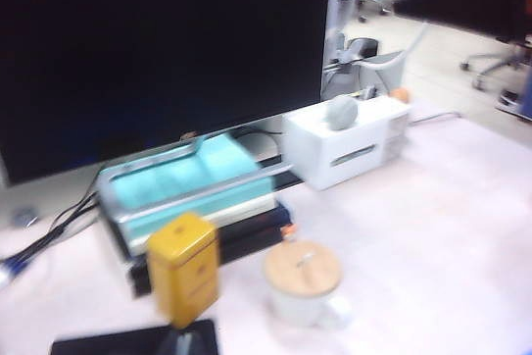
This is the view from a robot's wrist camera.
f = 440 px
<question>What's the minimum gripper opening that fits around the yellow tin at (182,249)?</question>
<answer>9.2 centimetres</answer>
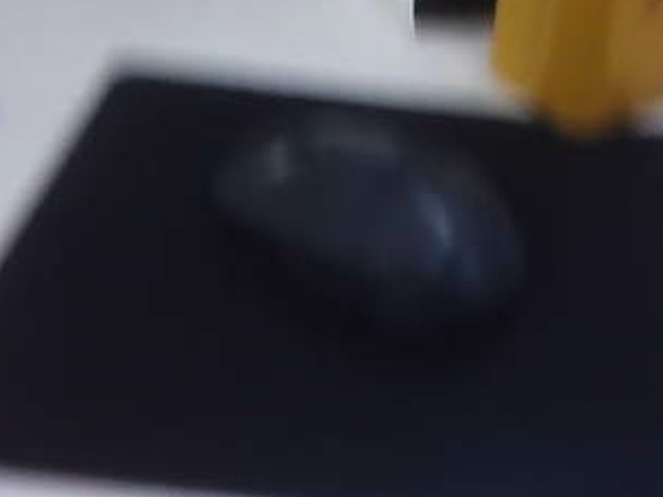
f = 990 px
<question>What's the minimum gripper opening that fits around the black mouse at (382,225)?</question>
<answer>5.4 centimetres</answer>
